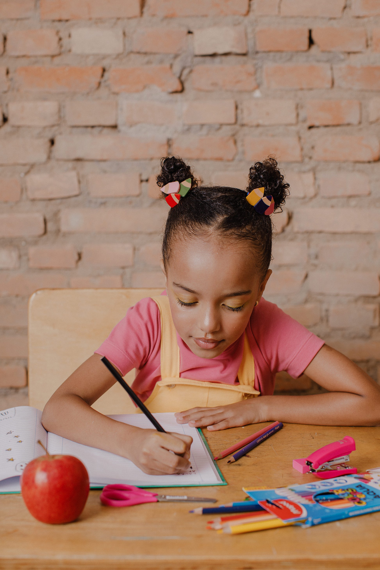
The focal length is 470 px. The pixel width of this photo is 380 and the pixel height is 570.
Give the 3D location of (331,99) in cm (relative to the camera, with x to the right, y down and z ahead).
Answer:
(44, -58, 145)

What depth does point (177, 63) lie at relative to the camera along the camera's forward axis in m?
1.43

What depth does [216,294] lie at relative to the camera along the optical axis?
842 millimetres

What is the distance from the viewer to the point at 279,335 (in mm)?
1085

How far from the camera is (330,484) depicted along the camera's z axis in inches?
23.6

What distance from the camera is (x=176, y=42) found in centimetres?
142

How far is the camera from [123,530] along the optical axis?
50cm

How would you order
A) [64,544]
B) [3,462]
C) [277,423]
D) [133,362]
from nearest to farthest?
[64,544] < [3,462] < [277,423] < [133,362]

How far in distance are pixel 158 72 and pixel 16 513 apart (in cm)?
129

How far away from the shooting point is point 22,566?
1.47 feet

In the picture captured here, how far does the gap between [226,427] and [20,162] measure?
1.07 meters

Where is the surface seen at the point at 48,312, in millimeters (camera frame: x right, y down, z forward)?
(-366, 71, 1207)

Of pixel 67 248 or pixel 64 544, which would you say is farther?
pixel 67 248

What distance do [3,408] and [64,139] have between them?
2.93 feet

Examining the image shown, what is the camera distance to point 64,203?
4.82ft

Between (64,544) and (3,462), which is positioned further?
(3,462)

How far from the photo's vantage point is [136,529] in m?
0.50

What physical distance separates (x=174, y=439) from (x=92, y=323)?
0.63m

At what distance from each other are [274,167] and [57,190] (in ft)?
2.47

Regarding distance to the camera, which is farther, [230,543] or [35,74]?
[35,74]

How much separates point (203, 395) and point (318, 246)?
71 centimetres

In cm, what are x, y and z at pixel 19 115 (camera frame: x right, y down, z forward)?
(-53, -52, 144)

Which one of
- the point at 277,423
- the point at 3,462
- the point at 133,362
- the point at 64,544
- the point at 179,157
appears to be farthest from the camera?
the point at 179,157
